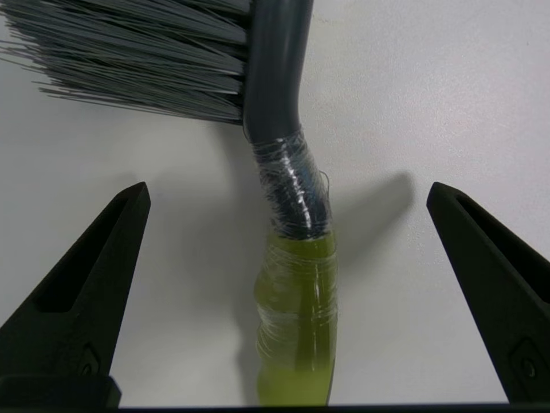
Need to know how much deeper point (196, 371) is than point (33, 342). [m] Just the number.
0.097
Need to know how much deeper point (279, 390) is than point (278, 34). [m] Just the number.
0.040
Need to know how much deeper point (185, 383) is than point (480, 241). [m] Just the number.
0.070
Depth of point (122, 193) from the viewer (m)? Just the number.
0.110
If you stretched a string from point (279, 390) straight to point (278, 34), how long would it be (m)? Just the number.
0.115
Please determine how far apart point (196, 371) and point (33, 342) are. [m] Just the number.
0.109
